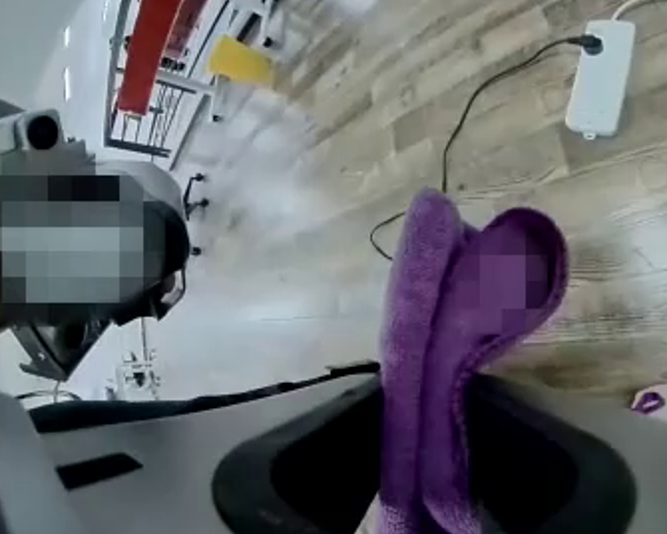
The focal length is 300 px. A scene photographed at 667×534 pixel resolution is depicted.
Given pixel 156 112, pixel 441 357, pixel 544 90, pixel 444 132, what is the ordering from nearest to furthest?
pixel 441 357 < pixel 544 90 < pixel 444 132 < pixel 156 112

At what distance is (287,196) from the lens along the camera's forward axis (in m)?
1.203

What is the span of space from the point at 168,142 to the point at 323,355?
376.3cm

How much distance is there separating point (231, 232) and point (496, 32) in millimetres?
1599

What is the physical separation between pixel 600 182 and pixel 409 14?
0.745m

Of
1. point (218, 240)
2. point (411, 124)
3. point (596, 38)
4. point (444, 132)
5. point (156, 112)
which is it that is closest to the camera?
point (596, 38)

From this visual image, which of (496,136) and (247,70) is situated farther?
(247,70)

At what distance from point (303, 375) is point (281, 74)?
136.6 cm

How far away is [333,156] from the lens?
961mm

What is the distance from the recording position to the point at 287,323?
1183 millimetres

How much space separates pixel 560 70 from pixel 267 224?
1208mm

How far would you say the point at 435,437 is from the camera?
93 millimetres

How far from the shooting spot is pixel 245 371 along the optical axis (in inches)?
61.84

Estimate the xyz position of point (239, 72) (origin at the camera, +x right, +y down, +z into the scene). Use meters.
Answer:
(-0.586, -1.063, 1.545)

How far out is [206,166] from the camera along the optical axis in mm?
2455

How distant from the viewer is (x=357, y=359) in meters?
0.858

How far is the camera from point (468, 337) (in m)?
0.093

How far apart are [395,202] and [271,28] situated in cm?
165.7

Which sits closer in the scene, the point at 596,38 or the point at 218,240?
the point at 596,38

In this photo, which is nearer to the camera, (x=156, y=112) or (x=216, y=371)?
(x=216, y=371)

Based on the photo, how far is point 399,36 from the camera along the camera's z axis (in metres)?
0.725

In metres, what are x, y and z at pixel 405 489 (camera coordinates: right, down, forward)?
(0.021, 0.081, 0.097)

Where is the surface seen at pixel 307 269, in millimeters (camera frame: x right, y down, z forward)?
(-89, 11, 1067)
